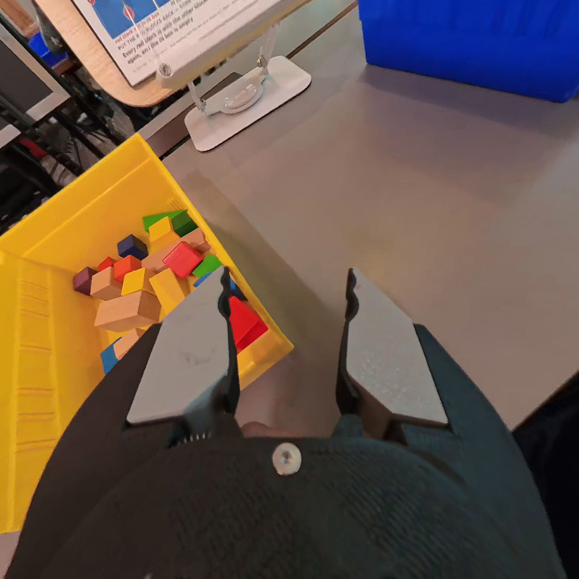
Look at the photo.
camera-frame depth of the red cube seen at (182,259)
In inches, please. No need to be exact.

I'd say 11 inches.

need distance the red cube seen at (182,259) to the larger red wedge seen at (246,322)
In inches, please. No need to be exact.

Close to 5 inches.

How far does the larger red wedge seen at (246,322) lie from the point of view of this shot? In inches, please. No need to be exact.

Maybe 8 inches.

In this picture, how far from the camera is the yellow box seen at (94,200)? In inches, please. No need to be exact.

Maybe 12 inches.

